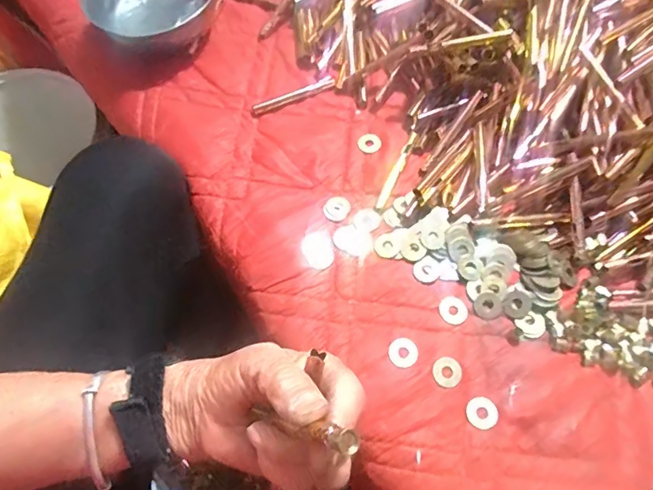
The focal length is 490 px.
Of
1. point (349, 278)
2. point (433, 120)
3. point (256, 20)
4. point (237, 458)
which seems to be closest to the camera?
point (237, 458)

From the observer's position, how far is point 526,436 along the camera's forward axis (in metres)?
0.344

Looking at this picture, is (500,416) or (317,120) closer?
(500,416)

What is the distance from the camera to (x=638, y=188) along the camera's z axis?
15.77 inches

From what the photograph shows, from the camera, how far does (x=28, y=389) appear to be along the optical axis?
300 mm

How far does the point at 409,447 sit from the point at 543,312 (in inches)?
5.93

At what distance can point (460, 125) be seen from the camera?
44.7 centimetres

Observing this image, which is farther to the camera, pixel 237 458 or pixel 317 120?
pixel 317 120

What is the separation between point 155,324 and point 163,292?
3.0cm

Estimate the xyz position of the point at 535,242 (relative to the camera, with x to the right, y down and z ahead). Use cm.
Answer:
(17.4, -0.2, 40.3)

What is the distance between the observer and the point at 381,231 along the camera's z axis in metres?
0.425

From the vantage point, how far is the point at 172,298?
17.80 inches

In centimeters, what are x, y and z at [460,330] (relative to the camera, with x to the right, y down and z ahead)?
(10.6, 6.7, 38.5)

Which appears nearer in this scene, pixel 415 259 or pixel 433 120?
pixel 415 259

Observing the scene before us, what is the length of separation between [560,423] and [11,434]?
14.03 inches

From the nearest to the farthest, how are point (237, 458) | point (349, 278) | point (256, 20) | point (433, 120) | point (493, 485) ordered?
point (237, 458)
point (493, 485)
point (349, 278)
point (433, 120)
point (256, 20)

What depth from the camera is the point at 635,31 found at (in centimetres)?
41.0

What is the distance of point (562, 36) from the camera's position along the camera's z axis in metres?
0.421

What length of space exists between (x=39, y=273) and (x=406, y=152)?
33.7 cm

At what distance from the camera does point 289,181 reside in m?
0.455

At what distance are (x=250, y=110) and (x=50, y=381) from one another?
309 mm

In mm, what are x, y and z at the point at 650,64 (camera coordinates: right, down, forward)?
(258, -143, 386)

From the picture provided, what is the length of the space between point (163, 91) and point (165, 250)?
0.176 metres
